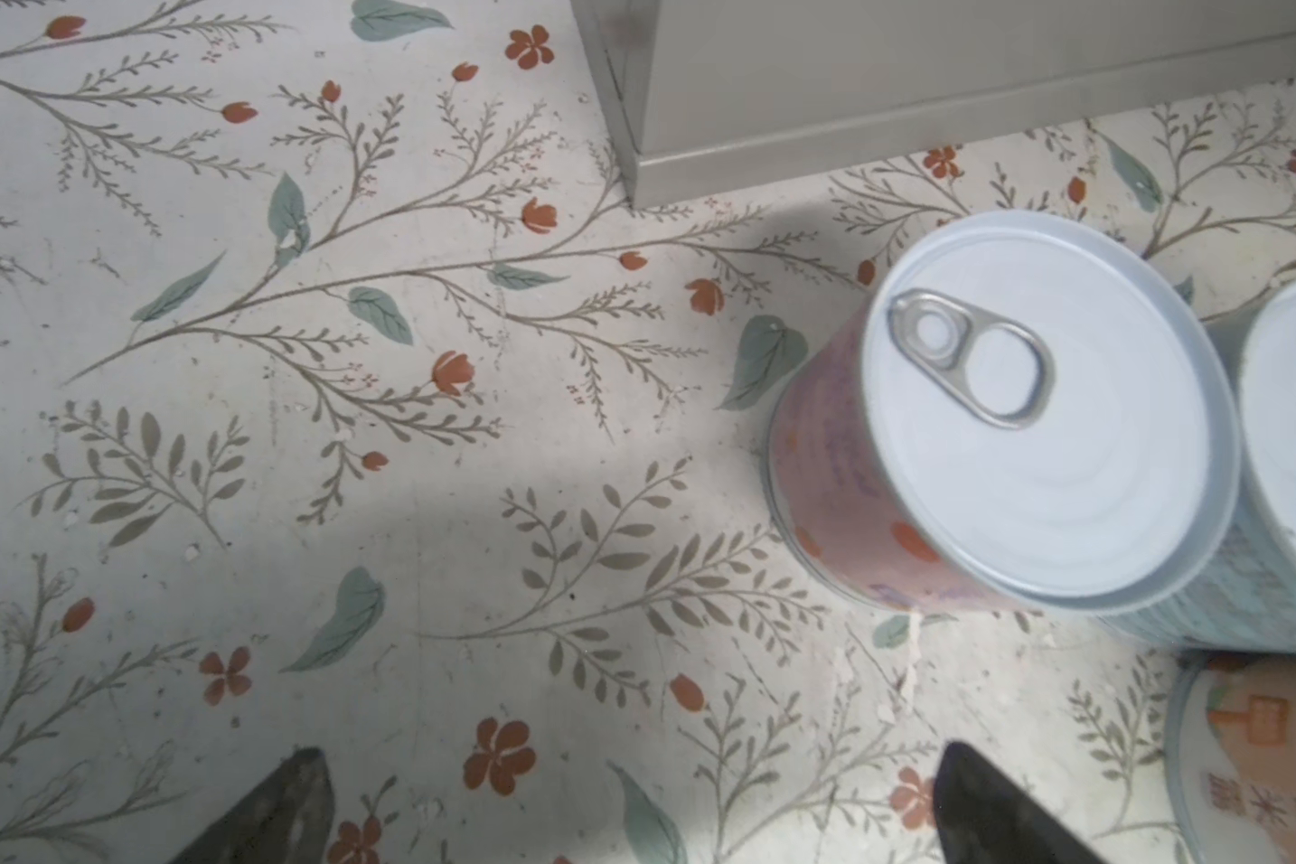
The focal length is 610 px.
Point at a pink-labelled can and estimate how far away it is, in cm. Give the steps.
Position in the image: (1005, 429)
Opposite edges: (1000, 607), (1005, 211)
Size in the image = sqrt((1005 - 1000)^2 + (607 - 211)^2) = 396 px
Actual size: about 7.4 cm
Distance from the camera = focal length * actual size / size in the image = 610 * 7.4 / 396 = 11.4 cm
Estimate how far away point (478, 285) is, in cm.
17.9
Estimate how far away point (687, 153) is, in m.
0.173
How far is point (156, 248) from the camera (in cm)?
17.4
